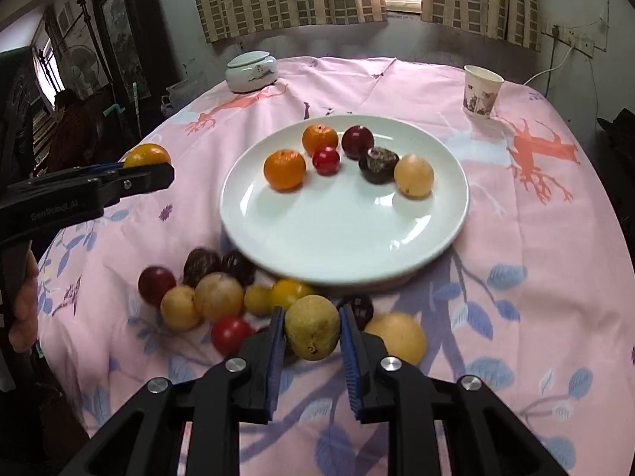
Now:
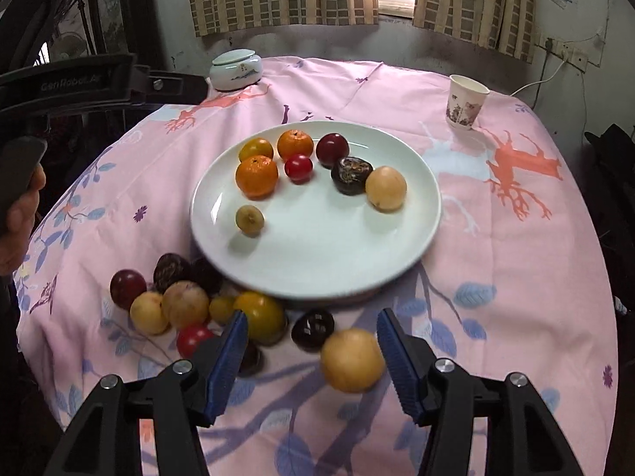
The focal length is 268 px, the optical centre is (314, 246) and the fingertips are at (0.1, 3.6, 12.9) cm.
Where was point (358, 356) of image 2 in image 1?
[400, 340]
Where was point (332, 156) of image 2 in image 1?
[358, 148]
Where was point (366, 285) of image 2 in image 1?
[402, 270]
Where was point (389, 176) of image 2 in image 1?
[417, 164]
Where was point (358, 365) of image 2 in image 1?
[400, 349]
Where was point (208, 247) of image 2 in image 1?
[240, 239]
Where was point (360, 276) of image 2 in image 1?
[395, 261]
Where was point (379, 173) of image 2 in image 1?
[406, 161]
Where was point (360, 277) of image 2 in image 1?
[395, 262]
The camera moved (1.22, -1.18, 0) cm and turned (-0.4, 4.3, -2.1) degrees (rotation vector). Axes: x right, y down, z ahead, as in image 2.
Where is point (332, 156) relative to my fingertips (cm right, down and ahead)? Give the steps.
Same point in image 1: (358, 148)
Lens distortion: small
Without the rotation = (358, 148) rotated by (0.4, -4.3, 2.1) degrees = (341, 148)
Shift in x = 341 − 332 = 9 px, too small to triangulate
Estimated depth ≈ 29.5 cm
Right of the camera ≈ 2.1 cm
Down from the camera ≈ -10.4 cm
From the fingertips = (right, down, depth) − fingertips = (2.1, -10.4, 29.5) − (0.1, 3.6, 12.9) = (2.0, -14.0, 16.6) cm
Between the fingers? no
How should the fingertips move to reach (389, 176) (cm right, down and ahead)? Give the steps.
Same point in image 1: (417, 164)
Lens distortion: too large to triangulate
Estimated depth ≈ 24.9 cm
Right of the camera ≈ 7.4 cm
Down from the camera ≈ -6.9 cm
From the fingertips = (right, down, depth) − fingertips = (7.4, -6.9, 24.9) − (0.1, 3.6, 12.9) = (7.3, -10.5, 12.0) cm
Between the fingers? no
